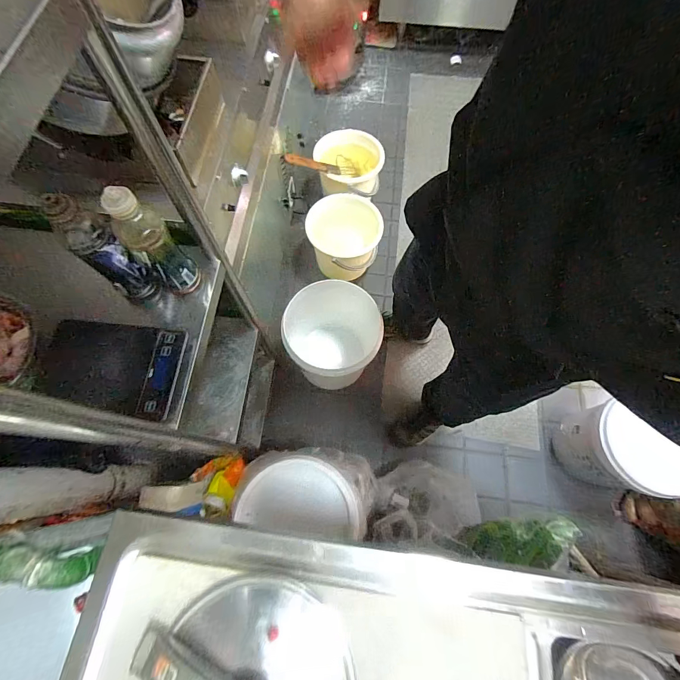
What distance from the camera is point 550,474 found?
1.21 meters

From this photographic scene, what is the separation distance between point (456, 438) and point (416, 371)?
288 millimetres

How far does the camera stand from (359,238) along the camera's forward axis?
130.1cm

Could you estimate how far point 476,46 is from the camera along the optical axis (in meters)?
1.94

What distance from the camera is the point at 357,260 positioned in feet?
4.31

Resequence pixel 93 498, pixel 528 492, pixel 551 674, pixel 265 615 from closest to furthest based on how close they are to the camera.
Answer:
pixel 265 615 < pixel 551 674 < pixel 93 498 < pixel 528 492

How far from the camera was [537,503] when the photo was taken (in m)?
1.18

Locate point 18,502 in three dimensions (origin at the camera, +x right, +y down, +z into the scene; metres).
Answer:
(-0.665, 0.336, 0.720)

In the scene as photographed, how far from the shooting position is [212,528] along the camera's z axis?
0.50 metres

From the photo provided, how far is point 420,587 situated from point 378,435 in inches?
32.35

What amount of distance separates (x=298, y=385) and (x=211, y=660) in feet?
3.00

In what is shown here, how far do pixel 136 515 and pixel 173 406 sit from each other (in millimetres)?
162

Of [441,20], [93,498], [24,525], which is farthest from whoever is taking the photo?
[441,20]

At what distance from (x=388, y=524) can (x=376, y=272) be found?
0.99m

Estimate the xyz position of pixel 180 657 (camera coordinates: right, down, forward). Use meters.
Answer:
(-0.190, 0.377, 0.414)

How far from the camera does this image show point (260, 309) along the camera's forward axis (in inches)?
54.67

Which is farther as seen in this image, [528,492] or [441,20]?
[441,20]

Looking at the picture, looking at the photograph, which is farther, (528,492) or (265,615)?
(528,492)

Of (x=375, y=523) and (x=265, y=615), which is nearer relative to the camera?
(x=265, y=615)

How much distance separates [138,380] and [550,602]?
0.69 metres

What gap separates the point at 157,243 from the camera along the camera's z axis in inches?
20.41

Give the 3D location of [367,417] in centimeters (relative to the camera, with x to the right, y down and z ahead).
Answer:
(10.3, 29.4, 132.4)

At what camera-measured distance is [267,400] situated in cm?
123.3
